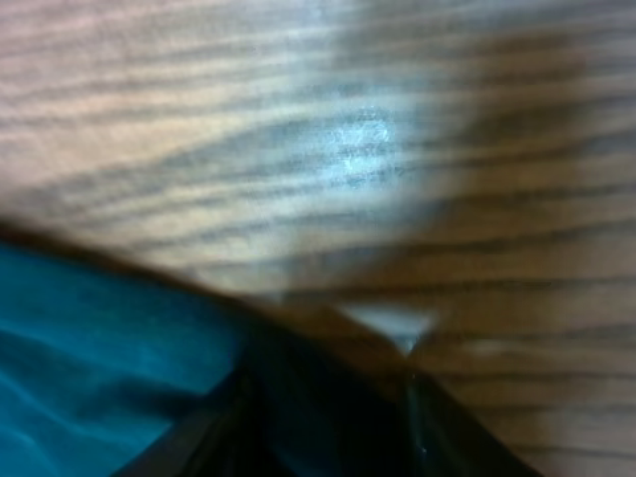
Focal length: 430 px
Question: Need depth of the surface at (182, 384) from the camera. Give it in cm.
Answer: Roughly 10.6 centimetres.

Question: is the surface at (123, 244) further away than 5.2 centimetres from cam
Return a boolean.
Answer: true

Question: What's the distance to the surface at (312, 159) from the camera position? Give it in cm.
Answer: Its depth is about 8.6 centimetres.

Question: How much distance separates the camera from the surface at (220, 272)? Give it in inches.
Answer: Roughly 3.9 inches from the viewpoint.

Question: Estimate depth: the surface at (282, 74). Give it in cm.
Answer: Its depth is about 8.2 centimetres.

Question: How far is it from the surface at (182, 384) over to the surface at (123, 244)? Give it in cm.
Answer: Roughly 3.7 centimetres in a straight line.

